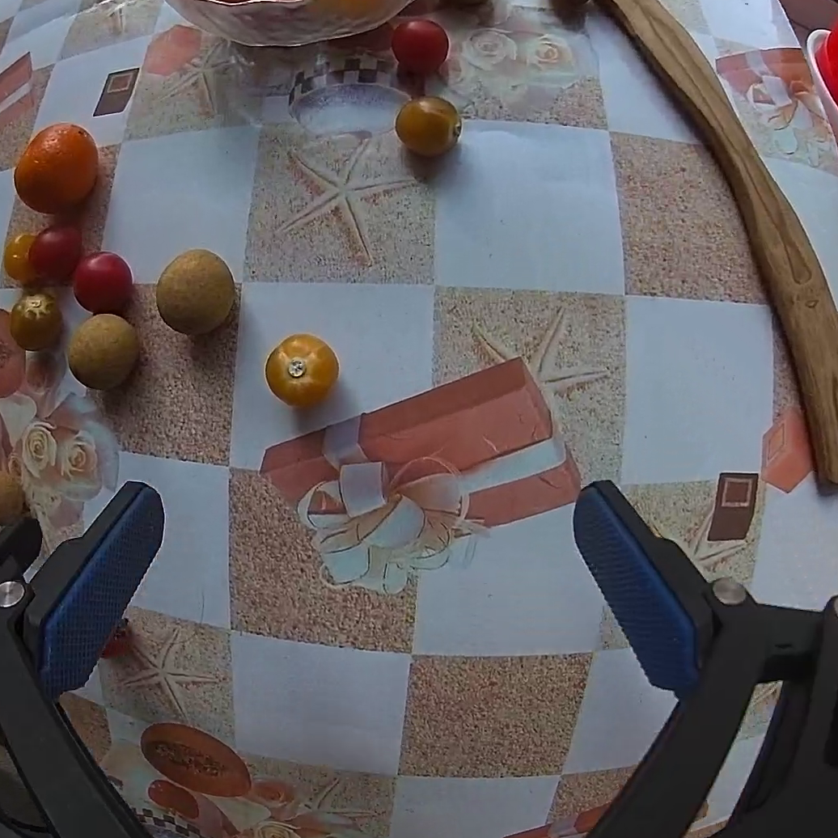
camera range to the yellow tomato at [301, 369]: 142 millimetres.
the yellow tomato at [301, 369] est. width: 21 millimetres.
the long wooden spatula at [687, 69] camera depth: 143 millimetres.
